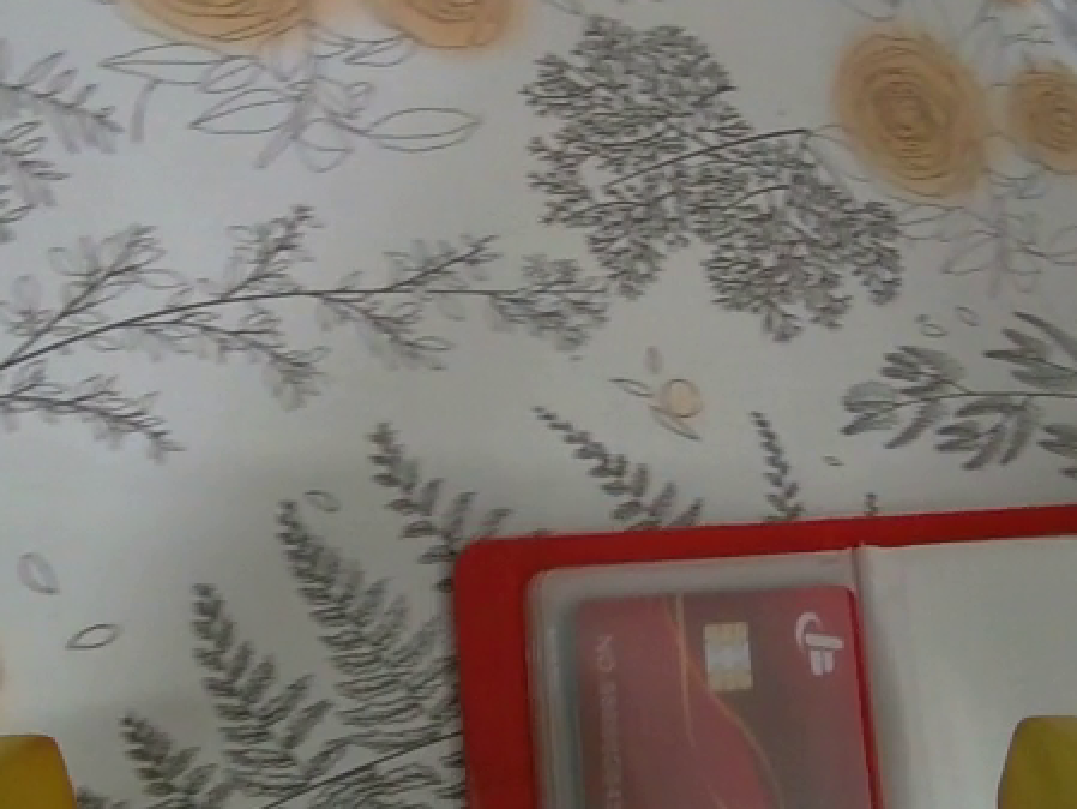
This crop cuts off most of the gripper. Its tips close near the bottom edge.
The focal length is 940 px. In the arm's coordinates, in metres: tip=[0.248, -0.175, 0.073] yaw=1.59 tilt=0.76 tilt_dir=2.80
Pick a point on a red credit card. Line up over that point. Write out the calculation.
Red credit card: pixel (730, 795)
Going straight down, the gripper lands at: (414, 736)
Offset right in the image ≈ 0.051 m
Offset up in the image ≈ -0.011 m
Image right, in the arm's axes = (cos(yaw), sin(yaw)) = (cos(1.59), sin(1.59)) = (-0.019, 1.000)
Image up, in the arm's axes = (-sin(yaw), cos(yaw)) = (-1.000, -0.019)
Move = offset right × image right + offset up × image up = 0.051 × (-0.019, 1.000) + (-0.011) × (-1.000, -0.019) = (0.010, 0.051) m
New position = tip + move = (0.248, -0.175) + (0.010, 0.051) = (0.258, -0.124) m
Distance to move = √(0.010² + 0.051²) = 0.052 m
Already lined up (within 0.02 m)? 0.052 ≥ 0.02, so no
